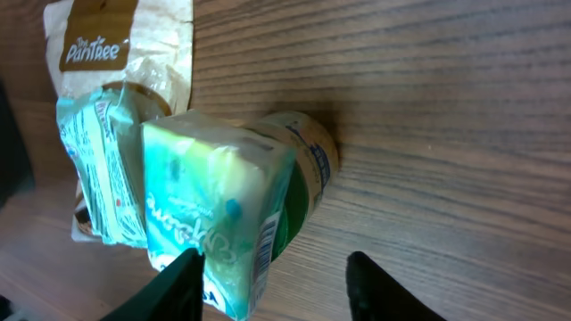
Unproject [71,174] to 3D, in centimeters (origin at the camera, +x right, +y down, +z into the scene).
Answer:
(-25.0, 1.8, 34.0)

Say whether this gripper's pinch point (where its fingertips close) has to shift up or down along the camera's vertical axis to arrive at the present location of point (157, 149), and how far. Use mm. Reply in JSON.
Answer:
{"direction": "up", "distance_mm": 38}

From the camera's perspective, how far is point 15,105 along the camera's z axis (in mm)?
345

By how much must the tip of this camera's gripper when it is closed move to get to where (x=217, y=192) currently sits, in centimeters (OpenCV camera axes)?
(-2.1, -2.4, 0.0)

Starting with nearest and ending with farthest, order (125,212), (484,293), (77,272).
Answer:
(484,293) → (125,212) → (77,272)

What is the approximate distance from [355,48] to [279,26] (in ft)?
0.17

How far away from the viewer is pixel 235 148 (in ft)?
0.31

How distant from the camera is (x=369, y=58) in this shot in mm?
166

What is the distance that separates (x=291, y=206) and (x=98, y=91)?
0.18 m

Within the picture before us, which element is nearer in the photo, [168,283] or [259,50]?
[168,283]

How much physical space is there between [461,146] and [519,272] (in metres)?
0.08

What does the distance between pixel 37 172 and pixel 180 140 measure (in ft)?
1.31

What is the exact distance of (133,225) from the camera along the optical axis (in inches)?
8.14

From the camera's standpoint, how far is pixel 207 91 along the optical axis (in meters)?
0.22

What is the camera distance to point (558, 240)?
15.5 cm

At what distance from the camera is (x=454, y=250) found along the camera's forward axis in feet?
0.59

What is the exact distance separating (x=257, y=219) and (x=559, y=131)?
154mm

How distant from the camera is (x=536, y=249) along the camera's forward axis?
16.0 centimetres

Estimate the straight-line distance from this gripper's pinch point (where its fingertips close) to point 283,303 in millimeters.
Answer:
188

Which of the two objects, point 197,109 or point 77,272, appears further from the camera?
point 77,272

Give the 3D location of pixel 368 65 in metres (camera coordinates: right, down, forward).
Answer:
(0.050, -0.055, 0.168)

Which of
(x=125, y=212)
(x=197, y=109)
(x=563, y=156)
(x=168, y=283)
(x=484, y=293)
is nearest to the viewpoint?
(x=168, y=283)

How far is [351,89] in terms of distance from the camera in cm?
17.6

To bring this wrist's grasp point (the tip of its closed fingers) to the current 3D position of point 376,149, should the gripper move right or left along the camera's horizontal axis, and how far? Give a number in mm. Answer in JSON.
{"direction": "right", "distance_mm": 58}

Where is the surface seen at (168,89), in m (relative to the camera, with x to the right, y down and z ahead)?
(-0.086, -0.052, 0.216)

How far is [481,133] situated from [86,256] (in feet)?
1.52

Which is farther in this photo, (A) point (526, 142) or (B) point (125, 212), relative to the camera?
(B) point (125, 212)
